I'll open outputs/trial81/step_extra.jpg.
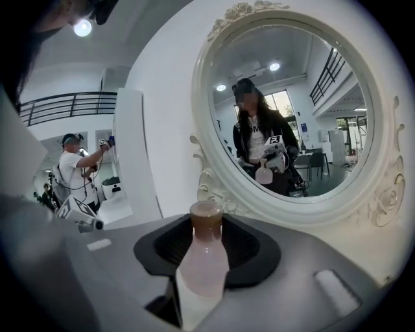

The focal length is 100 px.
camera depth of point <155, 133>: 23 in
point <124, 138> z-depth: 26 in
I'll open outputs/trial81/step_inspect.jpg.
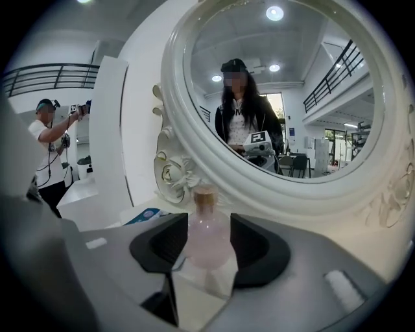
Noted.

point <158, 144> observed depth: 9 in
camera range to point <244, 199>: 5 in
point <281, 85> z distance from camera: 104 in
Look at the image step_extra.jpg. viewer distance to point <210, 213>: 4 in
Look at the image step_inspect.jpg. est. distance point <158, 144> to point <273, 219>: 11 in
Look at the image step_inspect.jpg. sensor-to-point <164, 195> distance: 9 in
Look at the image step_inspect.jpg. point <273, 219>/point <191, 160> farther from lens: point <191, 160>
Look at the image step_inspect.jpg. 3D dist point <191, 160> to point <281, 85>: 193 in
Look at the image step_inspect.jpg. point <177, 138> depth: 7 in
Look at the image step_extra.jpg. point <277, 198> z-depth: 8 in
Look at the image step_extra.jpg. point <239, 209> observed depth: 10 in
